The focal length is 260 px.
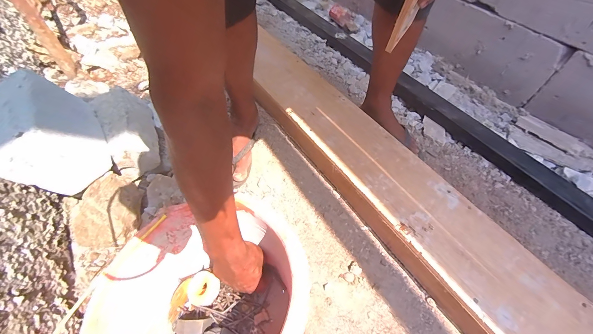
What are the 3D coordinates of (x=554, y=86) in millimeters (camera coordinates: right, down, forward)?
(702, -218, 695)

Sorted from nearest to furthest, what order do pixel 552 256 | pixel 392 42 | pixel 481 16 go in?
pixel 392 42 < pixel 552 256 < pixel 481 16

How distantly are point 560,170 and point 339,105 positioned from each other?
60.4cm

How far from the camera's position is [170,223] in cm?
40.4

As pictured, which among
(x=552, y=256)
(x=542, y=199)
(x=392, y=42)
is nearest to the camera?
(x=392, y=42)

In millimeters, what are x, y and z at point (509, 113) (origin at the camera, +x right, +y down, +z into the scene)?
(661, -165, 791)

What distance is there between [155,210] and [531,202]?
857mm

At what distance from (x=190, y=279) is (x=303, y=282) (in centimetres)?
25.5

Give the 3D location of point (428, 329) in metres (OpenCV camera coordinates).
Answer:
(0.233, 0.288, 0.453)

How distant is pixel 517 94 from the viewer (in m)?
0.77

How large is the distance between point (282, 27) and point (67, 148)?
97.7 centimetres

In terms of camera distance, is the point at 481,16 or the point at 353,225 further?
the point at 481,16

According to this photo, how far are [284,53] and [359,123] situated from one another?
0.37 m

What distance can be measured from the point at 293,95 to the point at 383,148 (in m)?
0.29

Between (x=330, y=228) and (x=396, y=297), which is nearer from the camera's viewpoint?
(x=396, y=297)

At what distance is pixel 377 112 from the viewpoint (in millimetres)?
666

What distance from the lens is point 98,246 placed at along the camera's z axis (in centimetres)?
47.5

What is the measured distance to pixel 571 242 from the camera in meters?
0.55

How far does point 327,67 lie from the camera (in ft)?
3.17

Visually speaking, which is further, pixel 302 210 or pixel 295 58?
pixel 295 58

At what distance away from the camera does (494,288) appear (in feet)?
1.41

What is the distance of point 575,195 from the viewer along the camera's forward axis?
1.893 feet

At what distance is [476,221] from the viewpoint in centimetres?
50.3
